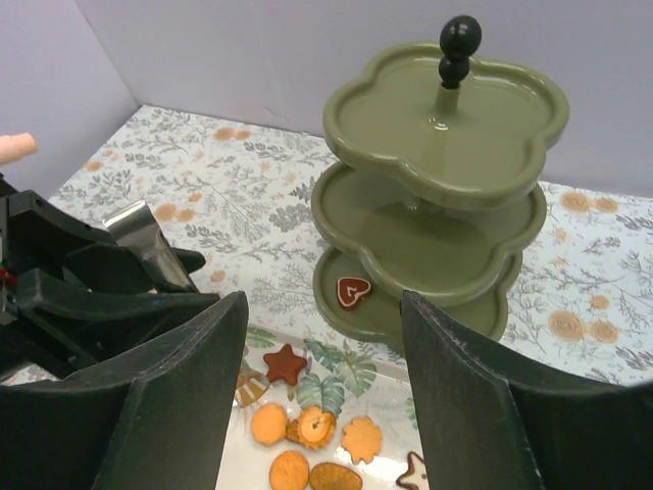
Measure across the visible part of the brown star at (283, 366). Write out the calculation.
True size ≈ 4.5 cm
Opposite edges: (269, 353), (297, 379)
Apparent size = √((297 − 269)² + (379 − 353)²) = 38 px
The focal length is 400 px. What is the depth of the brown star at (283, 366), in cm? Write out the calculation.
Depth = focal length × true size / apparent size = 400 × 4.5 / 38 = 47.4 cm
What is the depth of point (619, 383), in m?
0.437
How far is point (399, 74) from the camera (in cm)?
38.0
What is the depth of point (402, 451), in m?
0.415
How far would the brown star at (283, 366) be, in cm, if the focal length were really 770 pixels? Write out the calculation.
Depth = focal length × true size / apparent size = 770 × 4.5 / 38 = 91.2 cm
